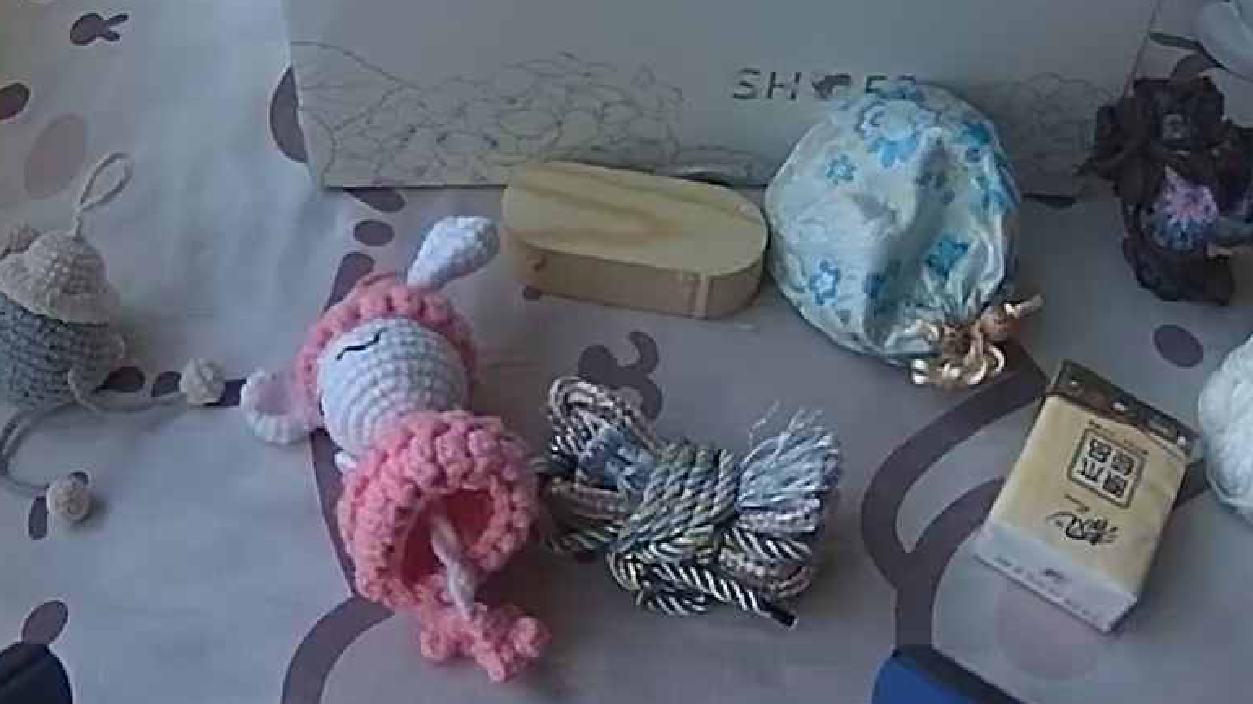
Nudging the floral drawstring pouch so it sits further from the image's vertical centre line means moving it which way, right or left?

right

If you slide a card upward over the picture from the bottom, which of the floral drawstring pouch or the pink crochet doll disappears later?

the floral drawstring pouch

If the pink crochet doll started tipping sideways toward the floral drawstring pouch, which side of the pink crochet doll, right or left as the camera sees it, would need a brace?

right

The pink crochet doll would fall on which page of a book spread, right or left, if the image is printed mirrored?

right

